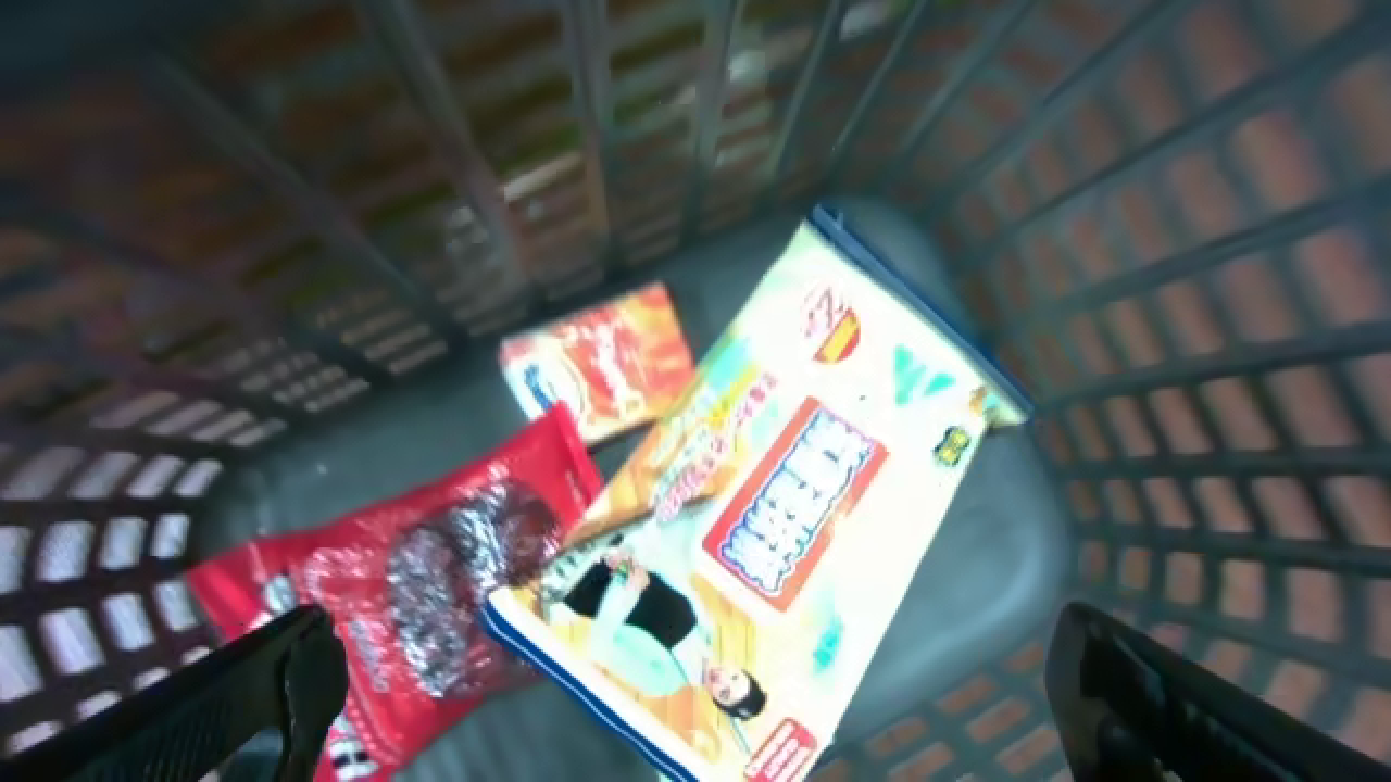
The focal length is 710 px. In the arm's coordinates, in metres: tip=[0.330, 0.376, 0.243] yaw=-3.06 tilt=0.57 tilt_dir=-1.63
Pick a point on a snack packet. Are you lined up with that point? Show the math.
Snack packet: pixel (761, 522)
Spot straight below the gripper: (650, 531)
Error right in the image ≈ 0.045 m
Error up in the image ≈ 0.004 m
Image right, in the arm's axes = (cos(yaw), sin(yaw)) = (cos(-3.06), sin(-3.06)) = (-0.997, -0.082)
Image up, in the arm's axes = (-sin(yaw), cos(yaw)) = (0.082, -0.997)
Move = error right × image right + error up × image up = 0.045 × (-0.997, -0.082) + 0.004 × (0.082, -0.997) = (-0.045, -0.008) m
Target = tip + move = (0.330, 0.376) + (-0.045, -0.008) = (0.285, 0.368) m
Distance to move = √((-0.045)² + (-0.008)²) = 0.046 m
Lined up (within 0.02 m)? 0.046 ≥ 0.02, so no
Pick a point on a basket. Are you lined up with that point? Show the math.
Basket: pixel (1183, 326)
Spot straight below the gripper: (650, 531)
Error right in the image ≈ 0.174 m
Error up in the image ≈ 0.073 m
Image right, in the arm's axes = (cos(yaw), sin(yaw)) = (cos(-3.06), sin(-3.06)) = (-0.997, -0.082)
Image up, in the arm's axes = (-sin(yaw), cos(yaw)) = (0.082, -0.997)
Move = error right × image right + error up × image up = 0.174 × (-0.997, -0.082) + 0.073 × (0.082, -0.997) = (-0.167, -0.087) m
Target = tip + move = (0.330, 0.376) + (-0.167, -0.087) = (0.163, 0.289) m
Distance to move = √((-0.167)² + (-0.087)²) = 0.188 m
Lined up (within 0.02 m)? 0.188 ≥ 0.02, so no
